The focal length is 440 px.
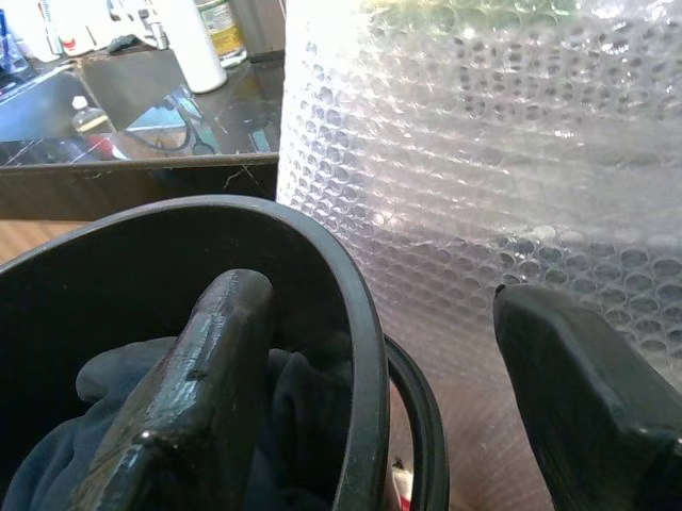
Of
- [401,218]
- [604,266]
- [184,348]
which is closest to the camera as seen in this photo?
[184,348]

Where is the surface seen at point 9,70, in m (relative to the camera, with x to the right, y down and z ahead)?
(-0.794, -0.437, 1.022)

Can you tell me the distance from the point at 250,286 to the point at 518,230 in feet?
0.363

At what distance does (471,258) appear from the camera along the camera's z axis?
0.180m

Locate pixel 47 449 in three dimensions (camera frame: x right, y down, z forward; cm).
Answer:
(-14.9, 9.7, 21.6)

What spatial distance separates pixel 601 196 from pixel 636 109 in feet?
0.093

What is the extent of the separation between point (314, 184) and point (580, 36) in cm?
13.5

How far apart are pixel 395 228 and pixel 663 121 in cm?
10.6

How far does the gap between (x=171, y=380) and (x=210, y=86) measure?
25.59 inches

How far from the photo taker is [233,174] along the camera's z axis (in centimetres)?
46.4

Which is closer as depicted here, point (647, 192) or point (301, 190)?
point (647, 192)

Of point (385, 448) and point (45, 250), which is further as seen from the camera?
point (45, 250)

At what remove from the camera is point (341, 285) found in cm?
16.3

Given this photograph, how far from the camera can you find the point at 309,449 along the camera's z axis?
0.213 meters

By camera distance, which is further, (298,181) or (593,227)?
(298,181)

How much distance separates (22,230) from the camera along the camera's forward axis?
733 mm

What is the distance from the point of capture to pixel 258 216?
23.3 cm

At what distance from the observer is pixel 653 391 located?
60 mm

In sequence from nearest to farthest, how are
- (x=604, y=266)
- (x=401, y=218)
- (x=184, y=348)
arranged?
(x=184, y=348), (x=604, y=266), (x=401, y=218)

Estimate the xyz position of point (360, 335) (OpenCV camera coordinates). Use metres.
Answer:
(0.005, 0.027, 0.147)

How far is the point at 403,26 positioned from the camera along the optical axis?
0.152 m

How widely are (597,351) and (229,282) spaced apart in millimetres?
67

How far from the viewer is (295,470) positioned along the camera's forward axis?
21.0 centimetres
